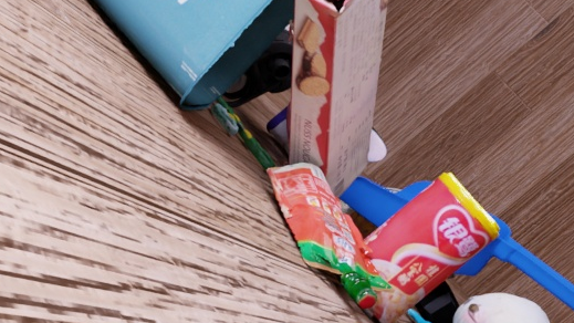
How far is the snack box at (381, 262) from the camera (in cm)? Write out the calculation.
Opposite edges: (346, 210), (389, 322)
True size ~ 13.7 cm
Apparent size = sqrt((389 - 346)**2 + (322 - 210)**2) = 120 px
Focal length ~ 1010 px
Depth = focal length * true size / apparent size = 1010 * 13.7 / 120 = 115.3 cm
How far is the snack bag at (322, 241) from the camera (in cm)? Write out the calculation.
Opposite edges: (282, 166), (361, 301)
True size ~ 12.1 cm
Apparent size = sqrt((361 - 282)**2 + (301 - 166)**2) = 156 px
Depth = focal length * true size / apparent size = 1010 * 12.1 / 156 = 78.3 cm
